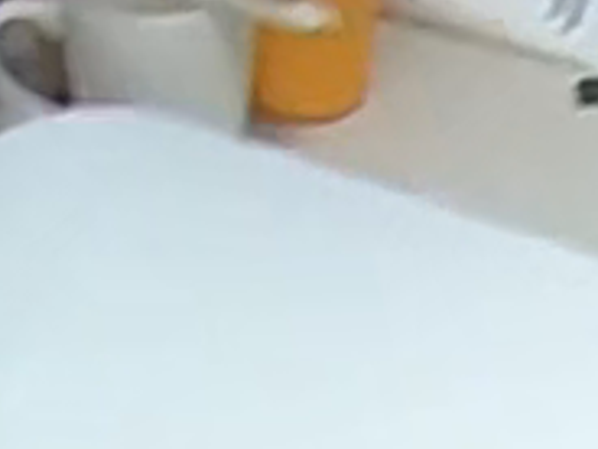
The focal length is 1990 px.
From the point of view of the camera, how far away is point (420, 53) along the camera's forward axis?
96.8 centimetres

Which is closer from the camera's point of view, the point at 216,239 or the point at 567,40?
the point at 216,239

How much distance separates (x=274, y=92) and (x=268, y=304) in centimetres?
16.3

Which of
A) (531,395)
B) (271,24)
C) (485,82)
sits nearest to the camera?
(531,395)

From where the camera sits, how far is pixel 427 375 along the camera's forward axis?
2.461ft

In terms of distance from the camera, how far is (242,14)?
0.841 meters

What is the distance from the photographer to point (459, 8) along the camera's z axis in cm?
100.6

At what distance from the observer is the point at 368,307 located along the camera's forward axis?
761 mm

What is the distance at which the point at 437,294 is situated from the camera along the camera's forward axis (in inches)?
29.50

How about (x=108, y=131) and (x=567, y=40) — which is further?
(x=567, y=40)

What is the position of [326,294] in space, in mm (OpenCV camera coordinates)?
(10, 27, 767)

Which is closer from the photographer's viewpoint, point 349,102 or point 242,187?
point 242,187

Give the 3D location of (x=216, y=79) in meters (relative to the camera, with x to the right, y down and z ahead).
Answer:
(-0.037, -0.064, 0.886)

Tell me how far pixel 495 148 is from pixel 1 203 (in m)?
0.264

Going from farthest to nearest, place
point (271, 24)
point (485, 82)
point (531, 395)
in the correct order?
point (485, 82), point (271, 24), point (531, 395)

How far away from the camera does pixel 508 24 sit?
101.0 centimetres

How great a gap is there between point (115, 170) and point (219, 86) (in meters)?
0.134

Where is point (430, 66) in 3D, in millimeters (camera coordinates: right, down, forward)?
(63, -76, 960)

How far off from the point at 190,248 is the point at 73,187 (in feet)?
0.168

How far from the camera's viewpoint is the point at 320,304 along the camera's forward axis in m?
0.768

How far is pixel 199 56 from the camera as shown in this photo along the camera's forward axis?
871 mm

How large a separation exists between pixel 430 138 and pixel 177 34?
0.495ft

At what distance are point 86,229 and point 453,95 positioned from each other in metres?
0.249
